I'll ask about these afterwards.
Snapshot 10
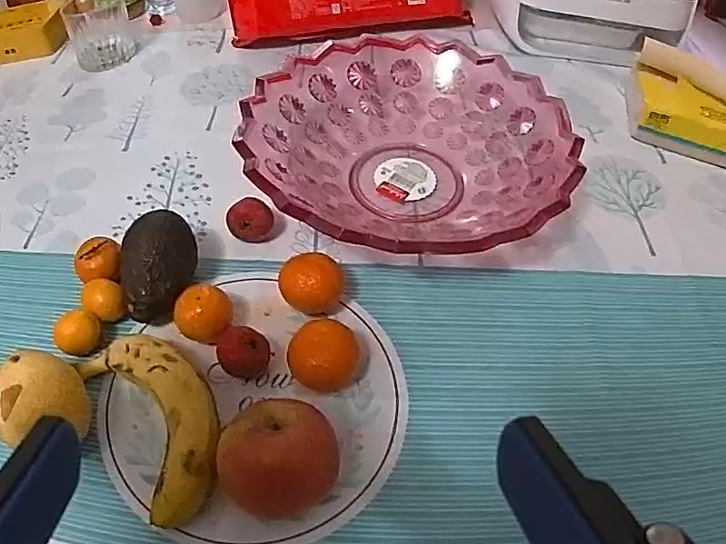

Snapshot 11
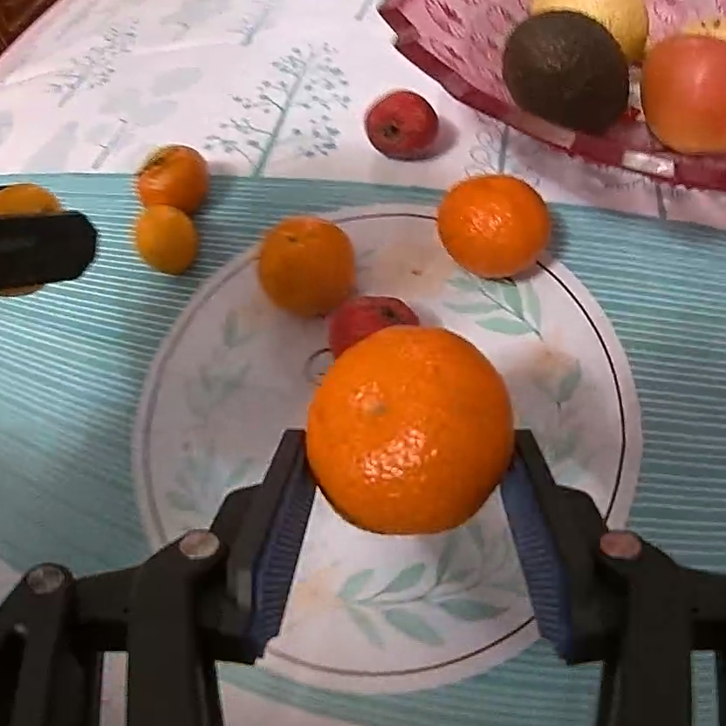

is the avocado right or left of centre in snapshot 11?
right
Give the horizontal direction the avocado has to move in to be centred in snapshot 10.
right
